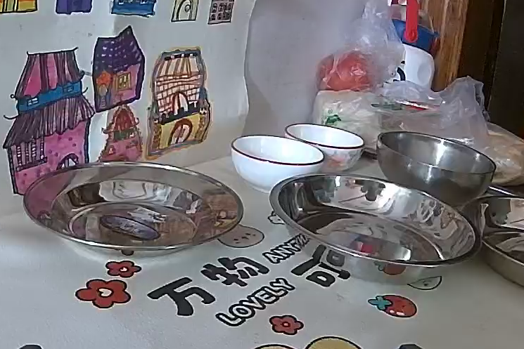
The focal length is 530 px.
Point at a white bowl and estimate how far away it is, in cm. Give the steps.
Position in the image: (271, 166)
Opposite edges: (233, 164), (323, 164)
Size in the image = 323 - 233 = 90 px
True size ≈ 8.1 cm
Depth = focal length × true size / size in the image = 530 × 8.1 / 90 = 47.7 cm
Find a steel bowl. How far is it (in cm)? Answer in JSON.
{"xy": [443, 175], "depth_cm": 45.4}
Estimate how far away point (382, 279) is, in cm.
34.3
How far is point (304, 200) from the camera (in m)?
0.413
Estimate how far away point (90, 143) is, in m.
0.431
